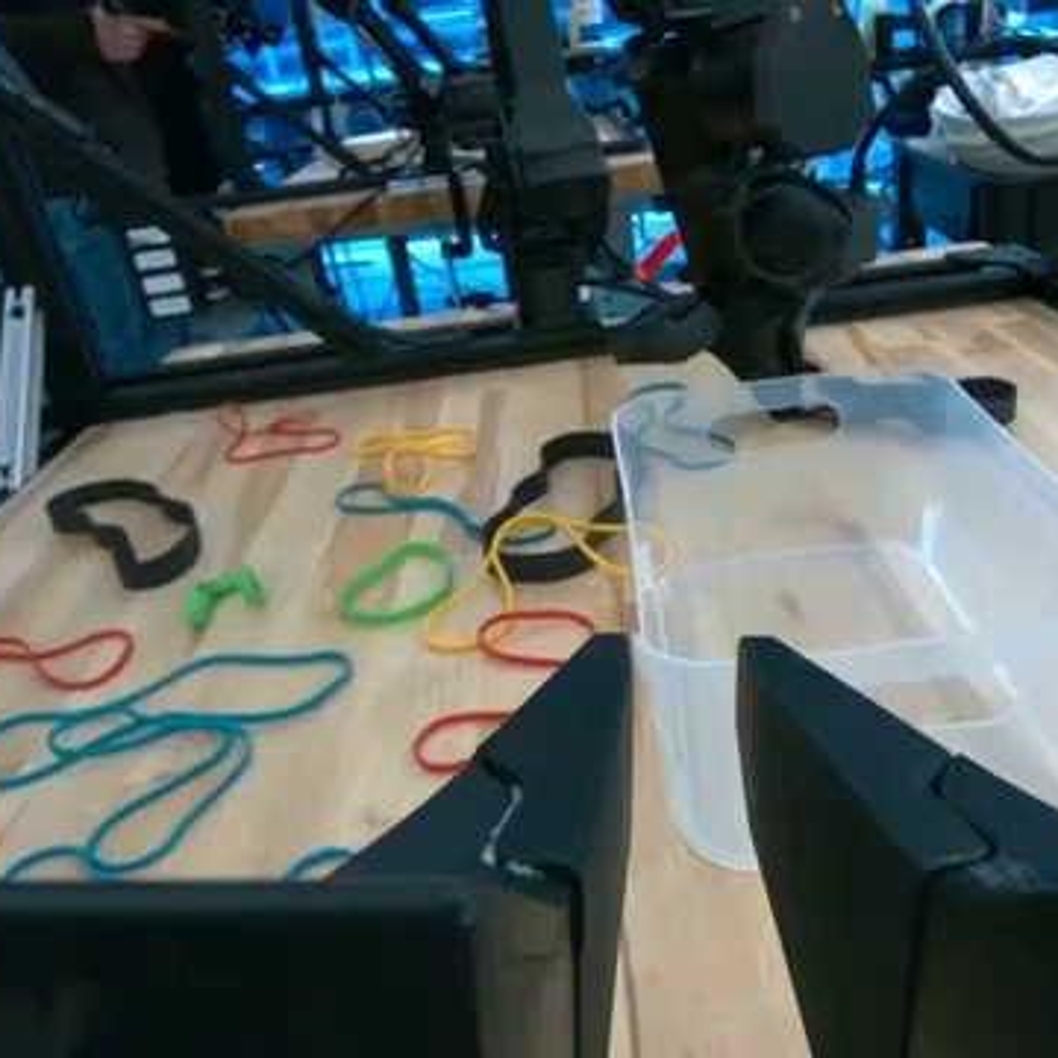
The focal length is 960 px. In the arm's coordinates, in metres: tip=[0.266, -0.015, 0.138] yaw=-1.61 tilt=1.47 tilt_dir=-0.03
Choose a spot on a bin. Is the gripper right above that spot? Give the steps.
Bin: at (883, 589)
Where the gripper would land: below the image
Error right in the image ≈ 0.080 m
Error up in the image ≈ 0.258 m
Image right, in the arm's axes = (cos(yaw), sin(yaw)) = (cos(-1.61), sin(-1.61)) = (-0.039, -0.999)
Image up, in the arm's axes = (-sin(yaw), cos(yaw)) = (0.999, -0.039)
Move = error right · image right + error up · image up = 0.080 · (-0.039, -0.999) + 0.258 · (0.999, -0.039) = (0.255, -0.090) m
New position = tip + move = (0.266, -0.015) + (0.255, -0.090) = (0.521, -0.105) m
Distance to move = √(0.255² + (-0.090)²) = 0.270 m
Lined up (within 0.02 m)? 0.270 ≥ 0.02, so no
